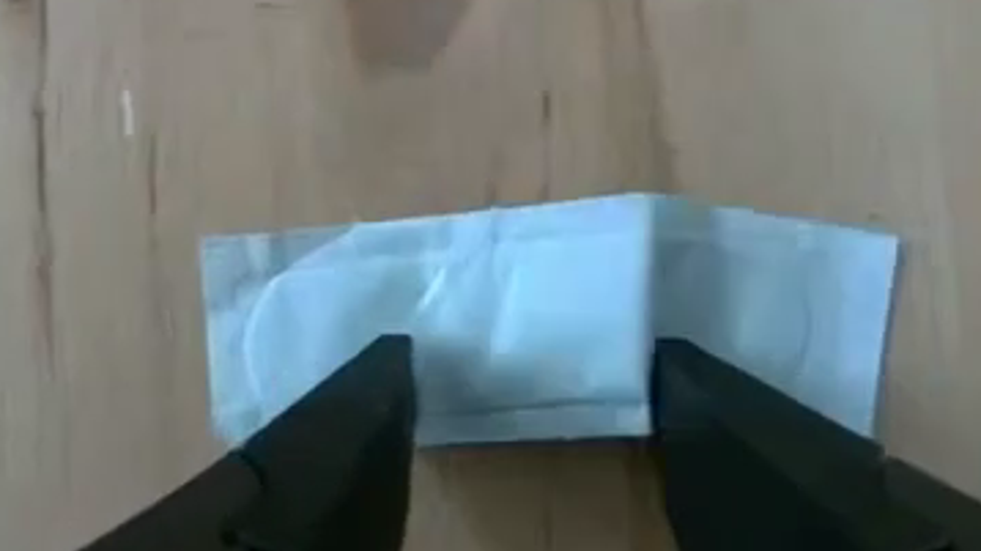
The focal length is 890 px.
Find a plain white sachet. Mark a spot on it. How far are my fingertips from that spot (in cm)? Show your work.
Where the fingertips would meet: at (535, 396), depth ≈ 11.0 cm
Plain white sachet: at (535, 291), depth ≈ 10.1 cm
Ahead = object depth - fingertip depth = 10.1 - 11.0 = -0.9 cm
Right of the fingertips ≈ -0.1 cm
Down from the fingertips ≈ -1.3 cm
Total distance = √(ahead² + right² + down²) = √((-0.9)² + (-0.1)² + (-1.3)²) = 1.6 cm
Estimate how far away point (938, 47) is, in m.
0.096
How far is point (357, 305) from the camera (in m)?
0.105
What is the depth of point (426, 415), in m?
0.103
